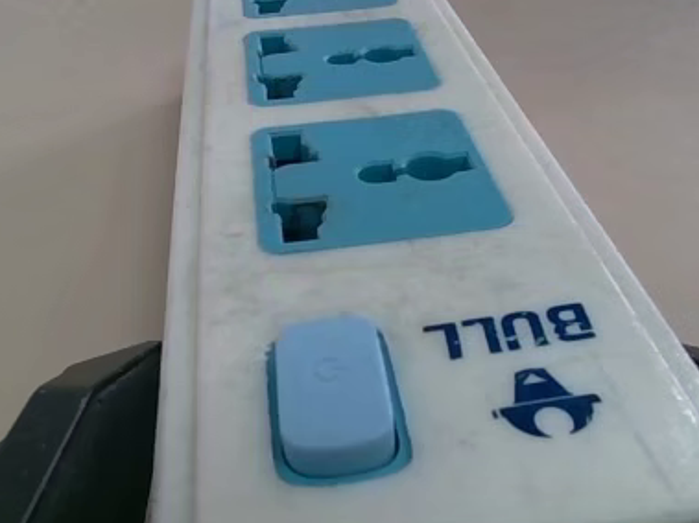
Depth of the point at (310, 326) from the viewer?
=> Around 7.7 cm.
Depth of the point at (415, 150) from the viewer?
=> Around 11.0 cm.
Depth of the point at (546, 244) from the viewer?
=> Around 9.1 cm.
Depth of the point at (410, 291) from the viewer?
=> Around 8.5 cm.
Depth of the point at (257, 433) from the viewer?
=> Around 7.1 cm.
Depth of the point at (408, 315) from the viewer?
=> Around 8.2 cm.
